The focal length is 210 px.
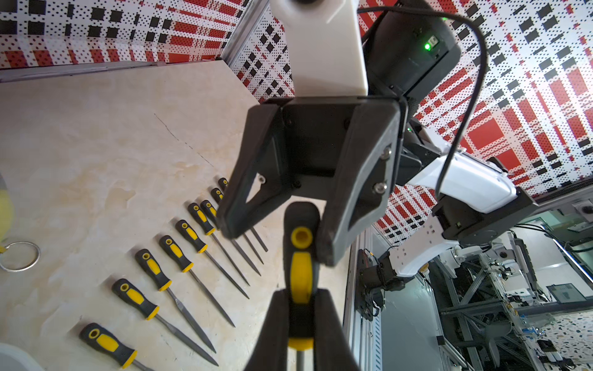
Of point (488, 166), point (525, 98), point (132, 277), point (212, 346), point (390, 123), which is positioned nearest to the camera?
point (390, 123)

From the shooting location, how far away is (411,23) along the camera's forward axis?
0.512ft

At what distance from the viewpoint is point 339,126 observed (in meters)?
0.128

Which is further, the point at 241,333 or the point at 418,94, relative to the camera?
the point at 241,333

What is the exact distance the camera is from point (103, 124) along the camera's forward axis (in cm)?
34.2

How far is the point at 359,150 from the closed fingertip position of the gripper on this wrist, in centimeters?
7.1

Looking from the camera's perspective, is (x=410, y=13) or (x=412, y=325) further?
(x=412, y=325)

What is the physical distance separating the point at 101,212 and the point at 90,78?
9.44 inches

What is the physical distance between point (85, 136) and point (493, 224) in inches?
26.02

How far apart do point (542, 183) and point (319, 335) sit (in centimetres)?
95.1

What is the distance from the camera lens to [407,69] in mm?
166

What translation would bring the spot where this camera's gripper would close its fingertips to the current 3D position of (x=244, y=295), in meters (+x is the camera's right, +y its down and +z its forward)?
(-0.098, 0.138, 0.278)

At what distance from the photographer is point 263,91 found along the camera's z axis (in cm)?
77.1

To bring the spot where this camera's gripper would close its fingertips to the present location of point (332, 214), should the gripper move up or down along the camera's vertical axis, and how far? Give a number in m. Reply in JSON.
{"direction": "up", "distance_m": 0.039}

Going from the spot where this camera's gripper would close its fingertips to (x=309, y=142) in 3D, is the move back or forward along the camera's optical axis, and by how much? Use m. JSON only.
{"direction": "forward", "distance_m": 0.047}

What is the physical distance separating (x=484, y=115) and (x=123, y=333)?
0.899 metres

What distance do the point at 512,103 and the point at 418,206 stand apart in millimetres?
398

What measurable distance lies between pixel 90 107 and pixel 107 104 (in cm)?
2.5

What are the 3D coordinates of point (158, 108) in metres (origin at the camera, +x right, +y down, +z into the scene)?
(-0.291, -0.145, 0.431)

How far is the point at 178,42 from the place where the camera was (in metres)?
0.527

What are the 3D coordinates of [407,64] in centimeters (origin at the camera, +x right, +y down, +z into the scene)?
(8.6, -8.8, 16.5)

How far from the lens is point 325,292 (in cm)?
9.0

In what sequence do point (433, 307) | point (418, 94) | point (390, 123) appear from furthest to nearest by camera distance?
point (433, 307) → point (418, 94) → point (390, 123)

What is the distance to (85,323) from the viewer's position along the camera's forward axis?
0.764ft

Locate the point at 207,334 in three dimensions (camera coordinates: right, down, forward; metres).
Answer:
(-0.136, 0.209, 0.308)

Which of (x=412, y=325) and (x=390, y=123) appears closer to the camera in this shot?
(x=390, y=123)

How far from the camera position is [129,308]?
26.3 centimetres
